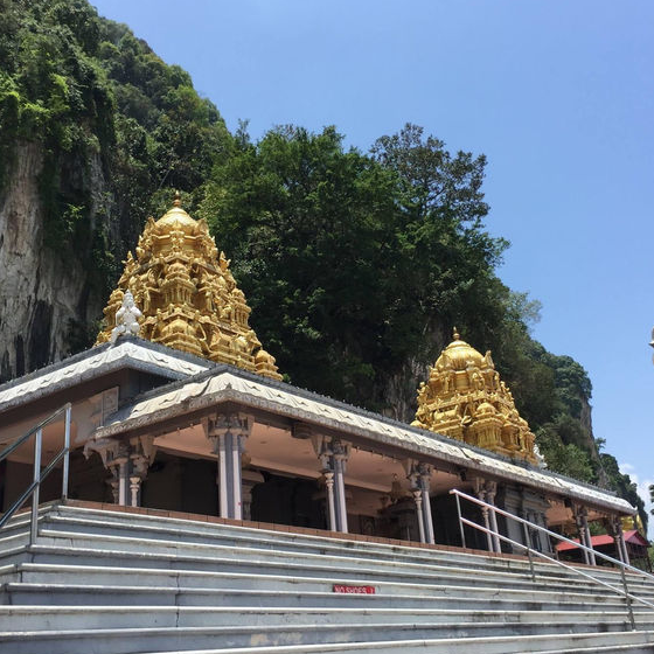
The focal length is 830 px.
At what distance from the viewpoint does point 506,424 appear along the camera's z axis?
29.3 m

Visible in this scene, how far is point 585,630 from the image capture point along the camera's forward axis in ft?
34.8

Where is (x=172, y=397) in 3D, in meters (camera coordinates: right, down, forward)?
(-2.72, 1.24, 14.56)

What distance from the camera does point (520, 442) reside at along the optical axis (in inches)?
1184

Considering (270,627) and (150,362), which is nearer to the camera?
(270,627)

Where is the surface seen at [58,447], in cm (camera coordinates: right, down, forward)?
(-620, 280, 1918)

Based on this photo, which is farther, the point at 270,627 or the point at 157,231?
the point at 157,231

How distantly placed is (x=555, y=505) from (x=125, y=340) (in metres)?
17.4

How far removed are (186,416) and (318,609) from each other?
7066 millimetres

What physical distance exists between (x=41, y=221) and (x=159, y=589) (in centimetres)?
3341

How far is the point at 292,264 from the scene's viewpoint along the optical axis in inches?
1626

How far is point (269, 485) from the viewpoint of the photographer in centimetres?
2042

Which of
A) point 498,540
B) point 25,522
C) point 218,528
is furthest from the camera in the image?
point 498,540

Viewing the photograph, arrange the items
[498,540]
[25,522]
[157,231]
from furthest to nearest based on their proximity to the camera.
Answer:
[157,231]
[498,540]
[25,522]

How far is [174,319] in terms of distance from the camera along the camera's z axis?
22.5 m

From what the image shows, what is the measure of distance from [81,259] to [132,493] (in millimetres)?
27043

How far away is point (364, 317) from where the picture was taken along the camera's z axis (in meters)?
42.5

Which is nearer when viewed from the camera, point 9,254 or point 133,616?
point 133,616

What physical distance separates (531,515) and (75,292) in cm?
2437

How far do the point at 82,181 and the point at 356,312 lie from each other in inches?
589

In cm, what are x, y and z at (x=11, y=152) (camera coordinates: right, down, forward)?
(-1359, -751, 3597)

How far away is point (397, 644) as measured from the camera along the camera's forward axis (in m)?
7.63

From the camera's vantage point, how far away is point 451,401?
3067 centimetres
